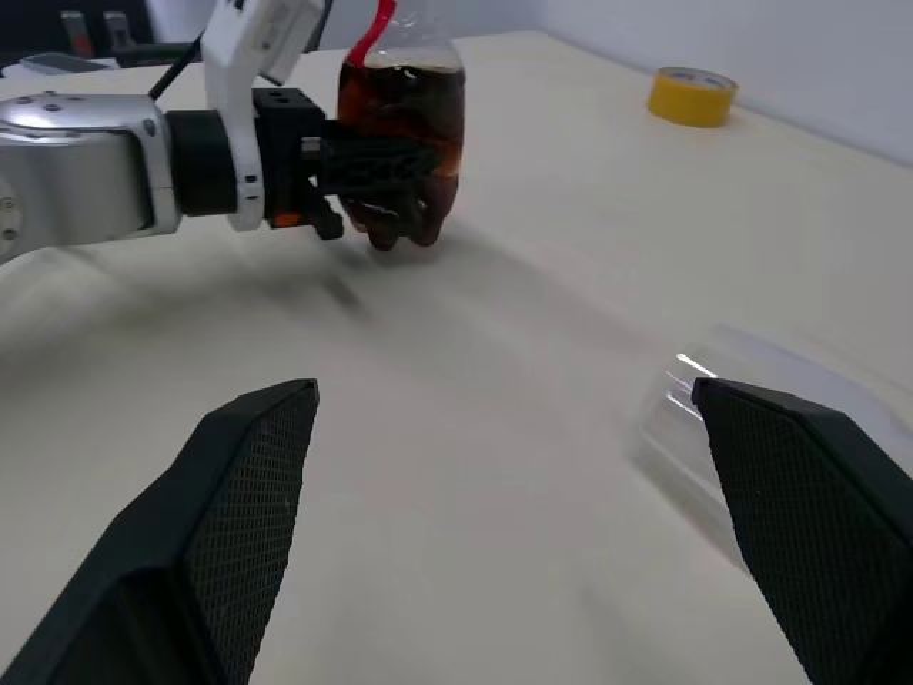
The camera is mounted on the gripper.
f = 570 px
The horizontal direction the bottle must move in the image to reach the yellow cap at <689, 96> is right.
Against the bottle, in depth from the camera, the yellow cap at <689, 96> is farther.
